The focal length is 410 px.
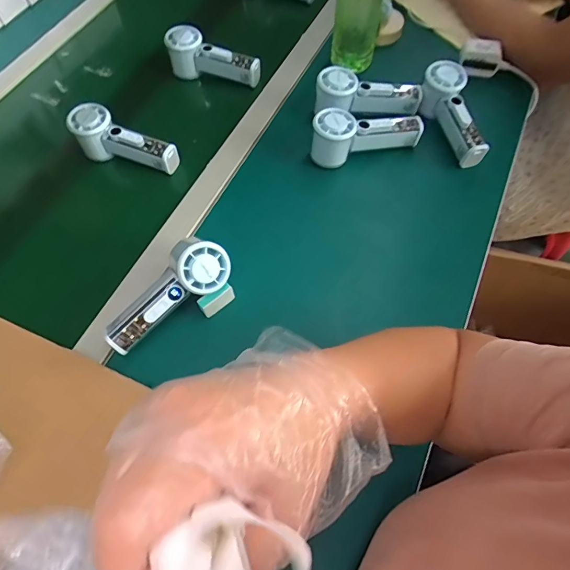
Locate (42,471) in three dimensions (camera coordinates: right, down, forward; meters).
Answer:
(-0.232, 0.179, 0.392)

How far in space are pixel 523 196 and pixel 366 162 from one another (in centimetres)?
42.5

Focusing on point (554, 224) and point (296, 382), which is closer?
point (296, 382)

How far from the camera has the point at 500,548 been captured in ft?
0.720

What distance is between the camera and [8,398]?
424 mm

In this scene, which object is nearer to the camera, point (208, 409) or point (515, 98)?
point (208, 409)

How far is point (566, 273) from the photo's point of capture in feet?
2.788

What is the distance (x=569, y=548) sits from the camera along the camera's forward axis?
0.194 m

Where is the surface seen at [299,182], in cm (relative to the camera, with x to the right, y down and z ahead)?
(2.2, -14.8, 59.3)

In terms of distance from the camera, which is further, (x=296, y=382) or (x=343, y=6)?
(x=343, y=6)

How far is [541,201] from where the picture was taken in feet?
2.636

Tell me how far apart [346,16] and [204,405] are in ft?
2.011

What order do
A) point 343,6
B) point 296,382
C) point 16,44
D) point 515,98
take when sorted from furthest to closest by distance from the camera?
point 16,44, point 515,98, point 343,6, point 296,382

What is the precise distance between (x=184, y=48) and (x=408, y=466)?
2.118 ft

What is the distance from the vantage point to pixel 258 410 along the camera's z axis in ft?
0.554

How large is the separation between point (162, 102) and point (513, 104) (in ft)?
1.943

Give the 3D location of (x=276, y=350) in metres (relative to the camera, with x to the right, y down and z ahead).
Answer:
(-0.004, 0.035, 0.218)

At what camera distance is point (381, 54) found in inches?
30.24

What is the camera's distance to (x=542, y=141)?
2.443 feet

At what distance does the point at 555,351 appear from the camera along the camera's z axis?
283 millimetres

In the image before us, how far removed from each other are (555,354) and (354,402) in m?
0.166

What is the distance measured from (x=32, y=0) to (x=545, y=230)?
3.680 feet

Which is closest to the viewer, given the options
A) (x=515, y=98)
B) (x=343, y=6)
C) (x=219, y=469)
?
(x=219, y=469)
